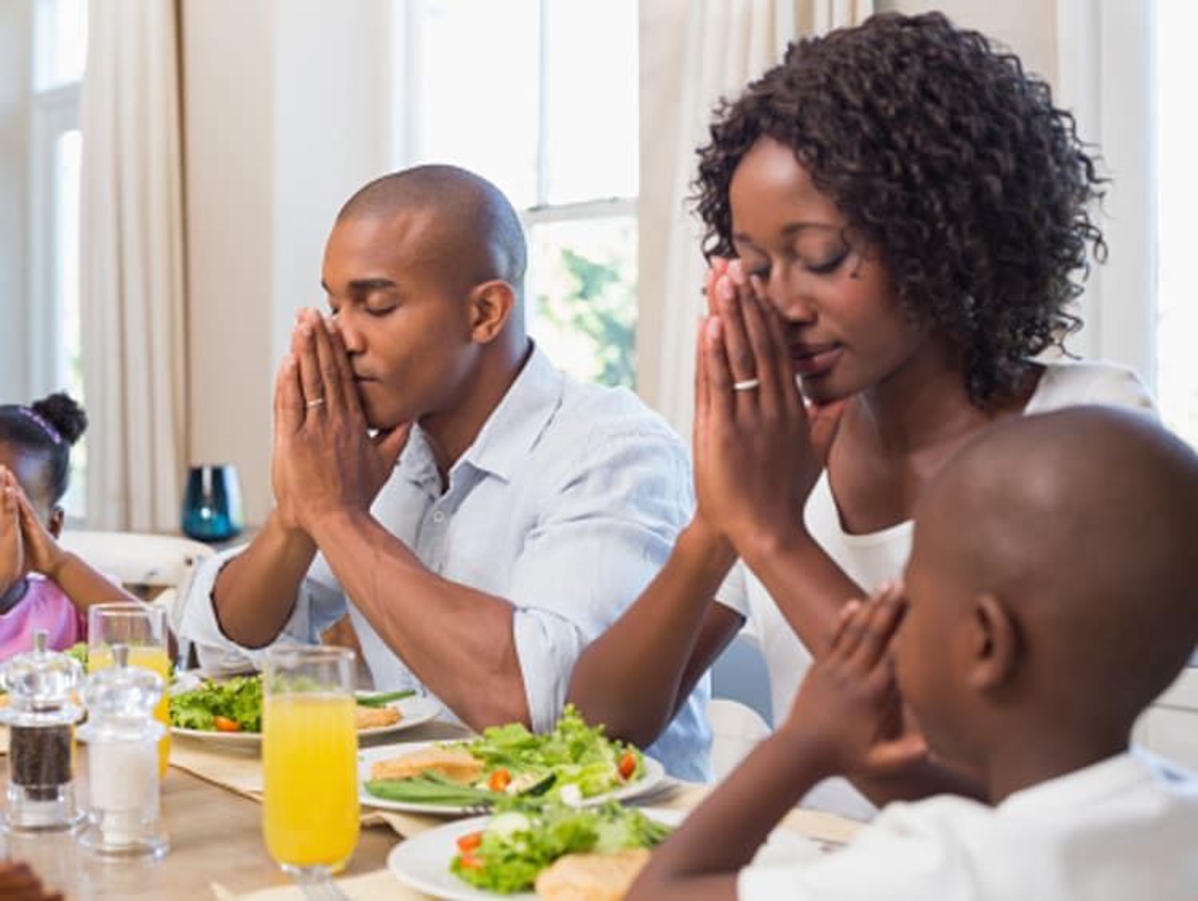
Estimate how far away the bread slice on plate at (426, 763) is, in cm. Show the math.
Edge pixels: (371, 766), (483, 768)
Physical span ≈ 10.4 cm
Span in pixels = √((483 − 371)² + (768 − 766)²) = 112 px
Focal length ≈ 1590 px
Depth = focal length × physical span / span in pixels = 1590 × 10.4 / 112 = 147.6 cm
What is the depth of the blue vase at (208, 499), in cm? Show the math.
Edge pixels: (213, 464), (213, 544)
Physical span ≈ 20.4 cm
Span in pixels = 544 − 464 = 80 px
Depth = focal length × physical span / span in pixels = 1590 × 20.4 / 80 = 405.4 cm
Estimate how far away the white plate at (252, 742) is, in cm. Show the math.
Edge pixels: (175, 740), (438, 710)
Physical span ≈ 29.1 cm
Span in pixels = √((438 − 175)² + (740 − 710)²) = 265 px
Depth = focal length × physical span / span in pixels = 1590 × 29.1 / 265 = 174.6 cm
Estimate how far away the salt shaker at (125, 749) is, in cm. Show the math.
Edge pixels: (126, 646), (124, 856)
Physical span ≈ 18.0 cm
Span in pixels = √((126 − 124)² + (856 − 646)²) = 210 px
Depth = focal length × physical span / span in pixels = 1590 × 18.0 / 210 = 136.3 cm
